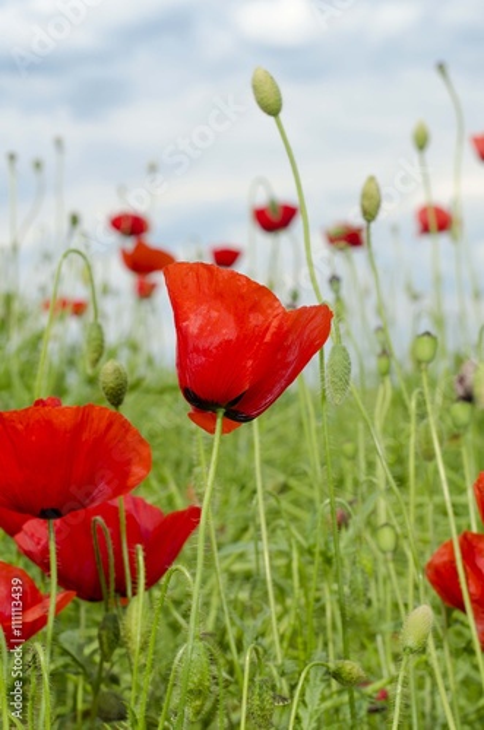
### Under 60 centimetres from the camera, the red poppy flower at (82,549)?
Nope.

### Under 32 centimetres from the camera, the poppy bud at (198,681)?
Nope.

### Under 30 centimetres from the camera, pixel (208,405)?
Nope.

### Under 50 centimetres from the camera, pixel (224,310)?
Nope.

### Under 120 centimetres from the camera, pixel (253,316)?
Yep.

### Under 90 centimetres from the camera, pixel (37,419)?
Yep.

